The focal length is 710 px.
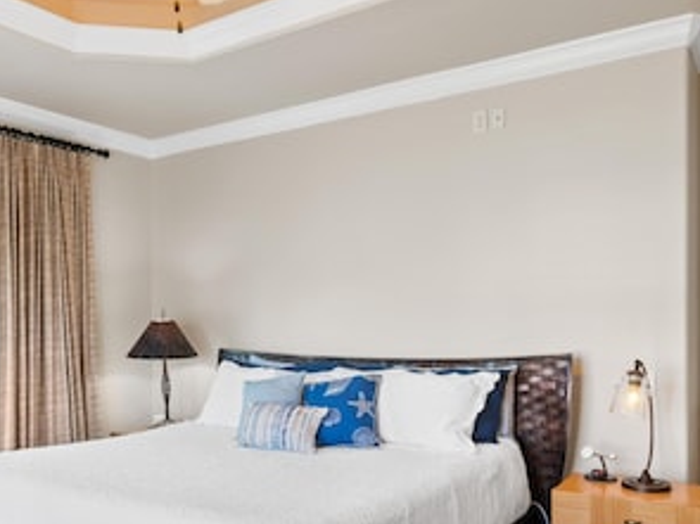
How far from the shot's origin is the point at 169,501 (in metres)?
2.19

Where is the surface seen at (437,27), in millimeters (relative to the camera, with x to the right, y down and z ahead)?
(383, -1047, 3298)

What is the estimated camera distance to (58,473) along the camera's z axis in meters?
2.54

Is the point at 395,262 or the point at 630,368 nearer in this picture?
the point at 630,368

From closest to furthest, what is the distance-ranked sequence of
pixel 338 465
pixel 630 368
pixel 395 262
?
1. pixel 338 465
2. pixel 630 368
3. pixel 395 262

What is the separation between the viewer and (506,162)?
3.75 metres

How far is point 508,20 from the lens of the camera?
324 centimetres

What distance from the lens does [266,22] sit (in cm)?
330

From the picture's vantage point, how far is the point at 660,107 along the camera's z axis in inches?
132

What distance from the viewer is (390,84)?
4.04m

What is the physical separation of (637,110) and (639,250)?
65 centimetres

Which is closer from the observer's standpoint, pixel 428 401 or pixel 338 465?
pixel 338 465

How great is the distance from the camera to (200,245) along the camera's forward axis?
483 centimetres

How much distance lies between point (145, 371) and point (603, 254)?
312cm

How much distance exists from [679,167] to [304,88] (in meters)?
1.97

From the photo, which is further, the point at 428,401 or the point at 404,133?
the point at 404,133

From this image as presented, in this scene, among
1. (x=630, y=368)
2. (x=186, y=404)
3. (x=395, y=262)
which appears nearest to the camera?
(x=630, y=368)

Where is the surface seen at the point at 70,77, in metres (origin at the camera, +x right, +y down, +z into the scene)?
(-1.50, -0.98, 3.73)

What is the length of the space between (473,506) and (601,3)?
7.03 ft

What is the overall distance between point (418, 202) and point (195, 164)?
1.75 meters

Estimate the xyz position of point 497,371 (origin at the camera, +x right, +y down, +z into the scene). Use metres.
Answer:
(0.71, 0.54, 3.50)

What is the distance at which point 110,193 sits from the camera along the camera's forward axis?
4.74 m

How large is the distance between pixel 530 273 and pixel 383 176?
3.37 ft
